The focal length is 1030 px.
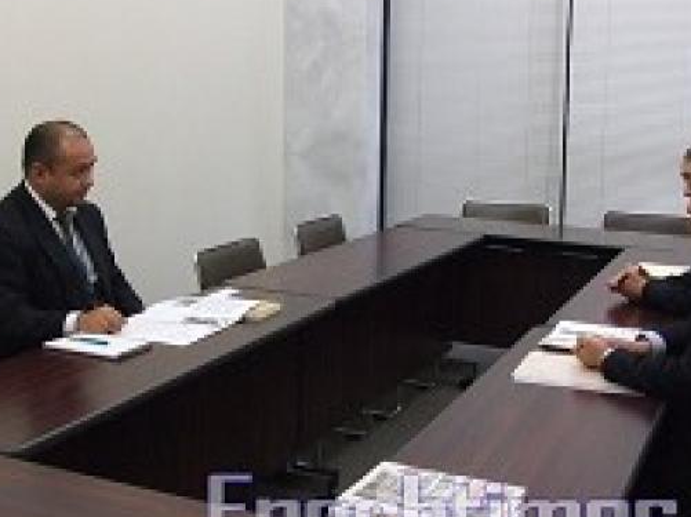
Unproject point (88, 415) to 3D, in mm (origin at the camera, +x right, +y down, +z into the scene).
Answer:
(-542, 332, 2200)

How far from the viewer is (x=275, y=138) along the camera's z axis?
6013 millimetres

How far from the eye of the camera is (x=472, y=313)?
4.75m

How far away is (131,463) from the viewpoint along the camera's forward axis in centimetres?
253

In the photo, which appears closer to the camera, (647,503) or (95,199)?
(647,503)

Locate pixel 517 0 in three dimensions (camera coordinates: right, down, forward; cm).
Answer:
(101, -151, 593)

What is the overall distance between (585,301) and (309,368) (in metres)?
0.94

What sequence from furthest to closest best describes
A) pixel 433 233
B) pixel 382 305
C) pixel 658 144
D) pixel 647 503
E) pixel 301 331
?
pixel 658 144 → pixel 433 233 → pixel 382 305 → pixel 301 331 → pixel 647 503

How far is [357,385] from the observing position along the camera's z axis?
3877mm

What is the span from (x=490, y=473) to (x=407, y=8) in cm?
467

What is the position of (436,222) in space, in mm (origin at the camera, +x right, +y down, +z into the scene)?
(446, -176, 5026)

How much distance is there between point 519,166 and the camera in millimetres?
6074

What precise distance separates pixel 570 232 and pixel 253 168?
1978 mm

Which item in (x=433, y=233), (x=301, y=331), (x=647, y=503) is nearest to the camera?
(x=647, y=503)

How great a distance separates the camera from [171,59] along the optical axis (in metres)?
5.26

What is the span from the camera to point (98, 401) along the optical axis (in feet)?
7.51

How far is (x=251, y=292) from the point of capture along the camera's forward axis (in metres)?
3.38

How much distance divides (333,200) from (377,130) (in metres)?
0.57

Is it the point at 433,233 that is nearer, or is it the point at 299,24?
the point at 433,233

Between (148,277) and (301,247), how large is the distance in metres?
1.24

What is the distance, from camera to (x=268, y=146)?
5.98 m

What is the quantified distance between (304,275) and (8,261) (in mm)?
1116
